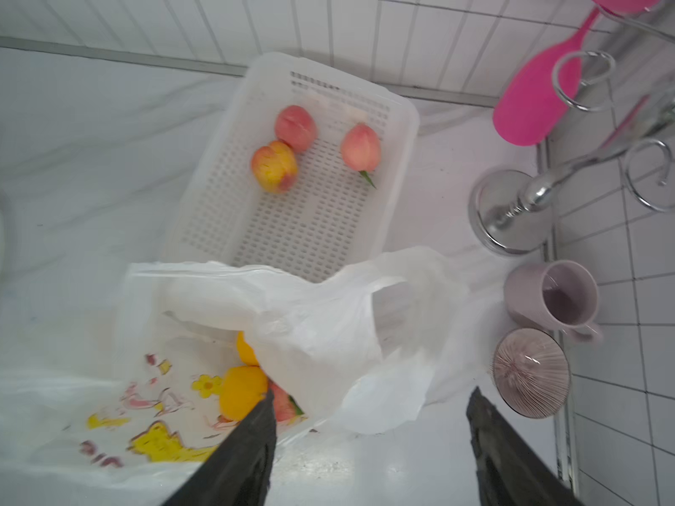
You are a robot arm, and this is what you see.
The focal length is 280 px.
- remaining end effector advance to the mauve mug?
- 30.1 centimeters
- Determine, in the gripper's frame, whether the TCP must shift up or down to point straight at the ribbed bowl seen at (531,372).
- down
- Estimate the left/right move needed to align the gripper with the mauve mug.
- right: 28.4 centimeters
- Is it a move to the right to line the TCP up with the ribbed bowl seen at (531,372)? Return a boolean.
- true
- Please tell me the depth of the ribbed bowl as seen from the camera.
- 42.4 centimeters
